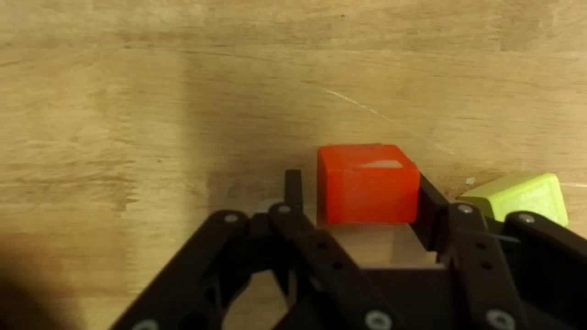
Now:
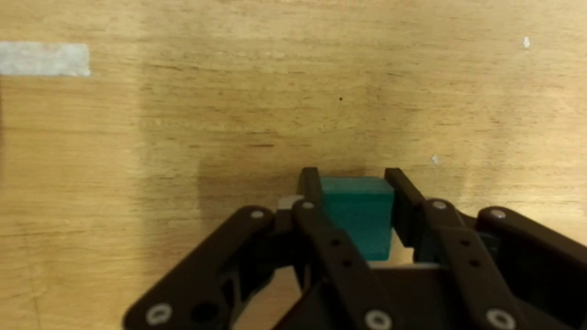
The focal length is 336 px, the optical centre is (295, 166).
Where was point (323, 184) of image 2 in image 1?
moved
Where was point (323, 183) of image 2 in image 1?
moved
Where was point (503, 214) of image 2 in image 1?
on the gripper
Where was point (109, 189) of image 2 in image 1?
out of view
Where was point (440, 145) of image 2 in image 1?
out of view
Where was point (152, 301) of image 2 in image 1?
on the gripper
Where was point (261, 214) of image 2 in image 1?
on the gripper
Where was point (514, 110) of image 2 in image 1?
out of view
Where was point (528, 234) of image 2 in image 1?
on the gripper
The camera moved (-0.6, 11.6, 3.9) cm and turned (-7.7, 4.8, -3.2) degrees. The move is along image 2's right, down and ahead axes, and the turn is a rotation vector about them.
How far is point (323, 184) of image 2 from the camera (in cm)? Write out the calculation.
Same point in image 1: it moved, so can't triangulate
Depth ≈ 15.7 cm
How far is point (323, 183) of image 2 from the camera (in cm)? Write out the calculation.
Same point in image 1: it moved, so can't triangulate
Depth ≈ 15.8 cm
